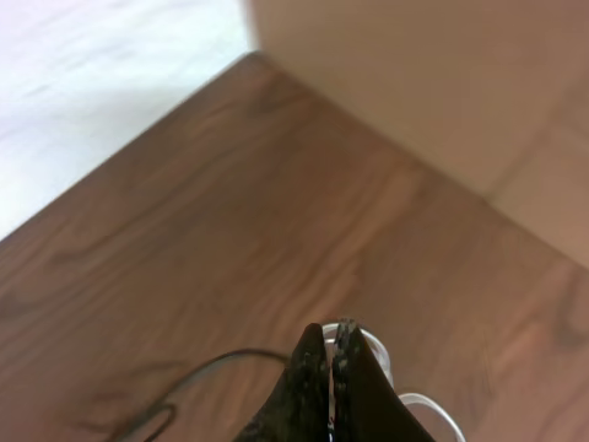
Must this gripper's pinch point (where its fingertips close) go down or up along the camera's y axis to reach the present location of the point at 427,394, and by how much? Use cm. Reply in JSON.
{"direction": "down", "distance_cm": 13.9}

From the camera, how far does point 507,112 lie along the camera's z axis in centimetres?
37.1

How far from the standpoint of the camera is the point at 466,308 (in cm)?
42.4

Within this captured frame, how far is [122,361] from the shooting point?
0.427 meters

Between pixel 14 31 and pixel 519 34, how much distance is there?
446 millimetres

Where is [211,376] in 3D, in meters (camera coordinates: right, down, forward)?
(-0.084, 0.159, 0.413)

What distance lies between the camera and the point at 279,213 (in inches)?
19.43

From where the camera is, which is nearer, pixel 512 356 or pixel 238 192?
pixel 512 356

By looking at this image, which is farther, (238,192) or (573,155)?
(238,192)

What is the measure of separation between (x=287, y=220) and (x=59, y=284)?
27.0 cm

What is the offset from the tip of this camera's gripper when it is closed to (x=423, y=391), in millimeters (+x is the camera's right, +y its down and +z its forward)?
(124, 136, 296)

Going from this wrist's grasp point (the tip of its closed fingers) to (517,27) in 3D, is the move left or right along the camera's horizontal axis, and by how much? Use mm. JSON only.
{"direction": "right", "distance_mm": 175}

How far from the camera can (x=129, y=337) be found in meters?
0.437

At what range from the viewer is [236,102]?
0.580 meters

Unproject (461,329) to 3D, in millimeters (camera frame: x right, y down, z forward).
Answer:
(179, 116, 414)

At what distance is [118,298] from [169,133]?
23.4 cm

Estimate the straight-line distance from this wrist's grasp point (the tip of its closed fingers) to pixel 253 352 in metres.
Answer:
0.346

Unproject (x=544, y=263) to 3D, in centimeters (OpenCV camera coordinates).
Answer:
(28.8, 4.9, 43.9)

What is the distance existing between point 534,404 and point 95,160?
0.580 m

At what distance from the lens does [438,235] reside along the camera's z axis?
0.464 m

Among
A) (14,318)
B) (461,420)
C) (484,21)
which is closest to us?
(484,21)

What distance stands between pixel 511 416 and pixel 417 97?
1.139 ft

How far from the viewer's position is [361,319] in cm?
42.7

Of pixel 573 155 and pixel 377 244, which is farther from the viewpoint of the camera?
pixel 377 244

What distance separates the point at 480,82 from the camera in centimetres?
37.0

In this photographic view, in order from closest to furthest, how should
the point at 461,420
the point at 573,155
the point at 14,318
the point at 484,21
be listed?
the point at 484,21
the point at 573,155
the point at 461,420
the point at 14,318

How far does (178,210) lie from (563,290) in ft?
1.512
